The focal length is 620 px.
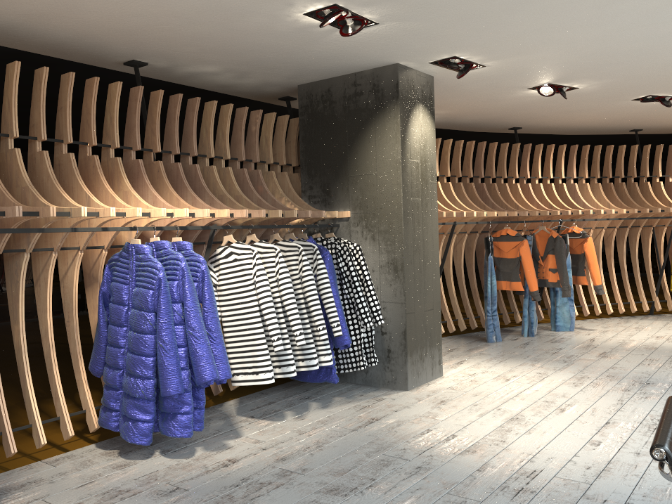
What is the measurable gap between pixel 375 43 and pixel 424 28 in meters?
0.45

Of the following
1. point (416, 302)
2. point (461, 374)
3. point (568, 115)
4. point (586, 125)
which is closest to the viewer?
point (416, 302)

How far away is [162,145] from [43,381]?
510 centimetres

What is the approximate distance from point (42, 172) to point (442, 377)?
12.3 ft

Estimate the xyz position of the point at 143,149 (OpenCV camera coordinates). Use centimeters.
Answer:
(-148, -79, 480)

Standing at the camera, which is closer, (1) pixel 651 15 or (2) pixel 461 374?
(1) pixel 651 15

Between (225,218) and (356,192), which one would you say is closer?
(225,218)

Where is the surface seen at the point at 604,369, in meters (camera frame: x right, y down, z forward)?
(2.51, 1.10, 5.85)

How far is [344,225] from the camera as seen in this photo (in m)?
5.64

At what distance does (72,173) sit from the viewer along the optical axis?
4.24 metres

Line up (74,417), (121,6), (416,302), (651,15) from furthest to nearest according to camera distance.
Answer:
(416,302), (74,417), (651,15), (121,6)

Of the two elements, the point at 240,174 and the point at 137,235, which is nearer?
the point at 137,235

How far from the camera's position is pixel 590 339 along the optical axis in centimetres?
742

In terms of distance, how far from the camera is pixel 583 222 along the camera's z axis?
876 centimetres

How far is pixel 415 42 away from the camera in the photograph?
4.67 metres

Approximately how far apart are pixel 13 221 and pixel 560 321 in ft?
21.6

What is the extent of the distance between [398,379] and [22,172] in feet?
10.8

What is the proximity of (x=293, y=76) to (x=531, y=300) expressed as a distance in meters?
3.95

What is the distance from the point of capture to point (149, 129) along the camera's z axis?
4.89m

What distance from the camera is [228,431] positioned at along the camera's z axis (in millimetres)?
4380

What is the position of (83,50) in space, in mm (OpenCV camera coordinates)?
(-1875, -1497, 4608)

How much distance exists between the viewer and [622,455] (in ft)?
12.0

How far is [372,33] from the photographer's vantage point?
4.42 meters
